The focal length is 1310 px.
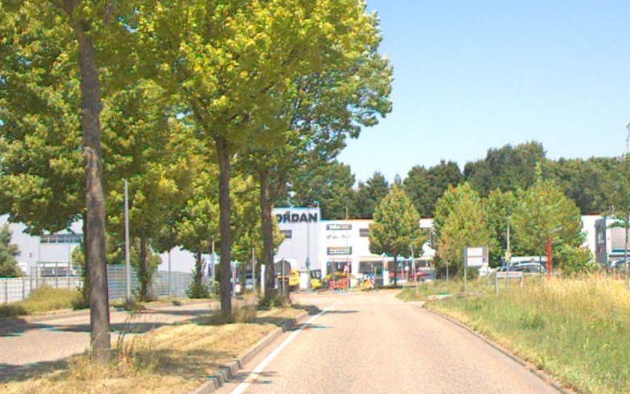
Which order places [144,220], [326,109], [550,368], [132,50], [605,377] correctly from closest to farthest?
1. [605,377]
2. [550,368]
3. [132,50]
4. [326,109]
5. [144,220]

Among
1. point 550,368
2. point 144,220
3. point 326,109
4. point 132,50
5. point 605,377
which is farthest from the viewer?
point 144,220

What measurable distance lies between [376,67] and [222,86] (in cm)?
1497

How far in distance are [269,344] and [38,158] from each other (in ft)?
70.8

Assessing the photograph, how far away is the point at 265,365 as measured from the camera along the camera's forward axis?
61.5 feet

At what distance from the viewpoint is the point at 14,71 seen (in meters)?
25.7

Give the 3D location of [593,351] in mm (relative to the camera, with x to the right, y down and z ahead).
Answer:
(3587, 1888, 16601)

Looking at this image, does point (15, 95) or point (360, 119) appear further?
point (360, 119)

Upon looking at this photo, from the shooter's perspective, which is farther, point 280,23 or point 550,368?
point 280,23

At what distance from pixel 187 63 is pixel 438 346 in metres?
9.72

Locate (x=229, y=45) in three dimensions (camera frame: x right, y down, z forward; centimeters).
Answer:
(-164, -280, 2563)

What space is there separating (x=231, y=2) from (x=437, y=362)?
1047 centimetres

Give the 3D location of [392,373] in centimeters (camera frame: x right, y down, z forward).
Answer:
(102, 221, 1719)

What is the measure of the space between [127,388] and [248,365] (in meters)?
5.13

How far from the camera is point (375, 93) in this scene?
41986 mm

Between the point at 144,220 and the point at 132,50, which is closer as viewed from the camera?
the point at 132,50

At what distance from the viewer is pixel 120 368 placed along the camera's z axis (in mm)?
14766

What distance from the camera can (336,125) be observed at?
132 ft

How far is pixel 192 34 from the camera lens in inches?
1023

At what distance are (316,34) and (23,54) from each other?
18.3 feet

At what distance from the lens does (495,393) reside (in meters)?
14.5

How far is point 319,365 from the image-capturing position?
18746mm

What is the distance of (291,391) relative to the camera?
15.0 metres
